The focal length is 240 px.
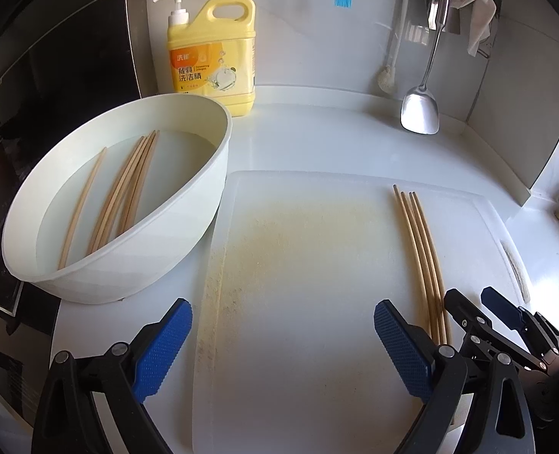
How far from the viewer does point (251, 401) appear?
0.382ft

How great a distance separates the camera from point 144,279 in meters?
0.152

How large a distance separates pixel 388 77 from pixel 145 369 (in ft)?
1.757

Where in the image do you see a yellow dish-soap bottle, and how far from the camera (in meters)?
(212,53), 0.271 meters

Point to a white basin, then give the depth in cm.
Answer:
[177,232], 15.0 cm

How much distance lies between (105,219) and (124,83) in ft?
0.925

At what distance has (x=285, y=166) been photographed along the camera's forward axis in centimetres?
27.5

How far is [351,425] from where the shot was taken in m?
0.105

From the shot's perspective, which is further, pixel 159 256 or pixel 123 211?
pixel 123 211

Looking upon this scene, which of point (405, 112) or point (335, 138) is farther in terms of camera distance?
point (405, 112)

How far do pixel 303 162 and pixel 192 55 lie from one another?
0.244 metres

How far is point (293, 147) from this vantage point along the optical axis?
306 millimetres

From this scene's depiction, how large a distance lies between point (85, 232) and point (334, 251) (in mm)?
245

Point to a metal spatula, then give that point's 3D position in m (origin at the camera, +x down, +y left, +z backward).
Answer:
(421, 107), at (-0.234, -0.270, -0.347)

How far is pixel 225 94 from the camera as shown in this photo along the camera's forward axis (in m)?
0.330

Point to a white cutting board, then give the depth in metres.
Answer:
[303, 305], 0.160 metres

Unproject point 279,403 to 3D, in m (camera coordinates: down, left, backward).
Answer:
(0.110, 0.000, -0.117)

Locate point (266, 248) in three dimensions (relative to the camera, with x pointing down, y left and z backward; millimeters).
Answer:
(17, 10, -191)

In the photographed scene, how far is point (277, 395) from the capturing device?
12.0 centimetres

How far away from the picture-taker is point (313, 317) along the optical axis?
0.155m

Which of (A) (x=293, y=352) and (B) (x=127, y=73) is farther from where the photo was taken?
(B) (x=127, y=73)
